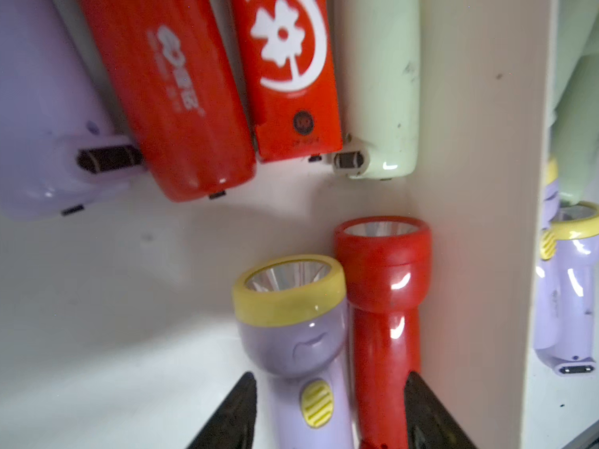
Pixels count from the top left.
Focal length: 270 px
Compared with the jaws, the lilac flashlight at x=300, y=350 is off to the left.
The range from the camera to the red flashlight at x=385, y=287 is 11cm.
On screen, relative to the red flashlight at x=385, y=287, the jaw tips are lower.
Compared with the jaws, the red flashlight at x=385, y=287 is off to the right.
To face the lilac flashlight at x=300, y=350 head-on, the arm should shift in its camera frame up.
